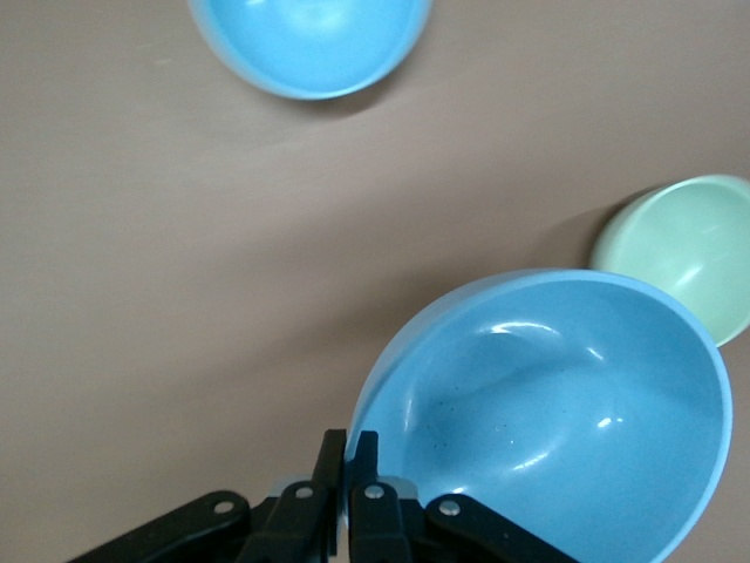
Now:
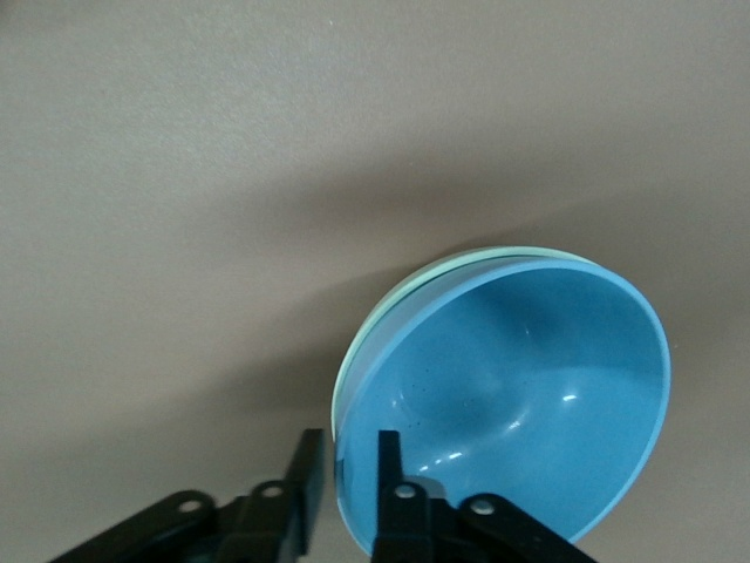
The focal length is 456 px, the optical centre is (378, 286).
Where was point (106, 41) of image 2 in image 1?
[462, 81]
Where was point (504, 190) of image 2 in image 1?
[667, 155]
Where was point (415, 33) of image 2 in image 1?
[622, 69]
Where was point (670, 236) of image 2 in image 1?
out of view
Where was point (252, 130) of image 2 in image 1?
[533, 126]
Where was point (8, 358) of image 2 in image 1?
[381, 269]
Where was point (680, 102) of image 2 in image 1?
out of view
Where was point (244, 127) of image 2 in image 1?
[529, 125]
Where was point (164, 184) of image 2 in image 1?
[483, 159]
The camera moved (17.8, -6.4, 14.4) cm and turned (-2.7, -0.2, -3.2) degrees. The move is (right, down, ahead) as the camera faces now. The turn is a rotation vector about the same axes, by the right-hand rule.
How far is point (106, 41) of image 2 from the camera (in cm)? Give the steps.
In image 1: (462, 81)
Lens distortion: small
Without the rotation = (462, 81) rotated by (2.7, 0.2, 3.2) degrees = (478, 60)
Disparity in x = 478 − 106 = 372 px
Pixels from centre = 478 − 378 = 100 px
Depth = (focal length × move right − pixels from centre × move ahead) ÷ disparity = (456 × 17.8 − 100 × 14.4) ÷ 372 = (8116.8 − 1440) ÷ 372 = 6676.8 ÷ 372 = 17.9 cm
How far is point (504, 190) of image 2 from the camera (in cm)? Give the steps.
In image 1: (667, 155)
Lens distortion: small
Without the rotation = (667, 155) rotated by (2.7, 0.2, 3.2) degrees = (681, 148)
Disparity in x = 681 − 504 = 177 px
Pixels from centre = 681 − 378 = 303 px
Depth = (focal length × move right − pixels from centre × move ahead) ÷ disparity = (456 × 17.8 − 303 × 14.4) ÷ 177 = (8116.8 − 4363.2) ÷ 177 = 3753.6 ÷ 177 = 21.2 cm
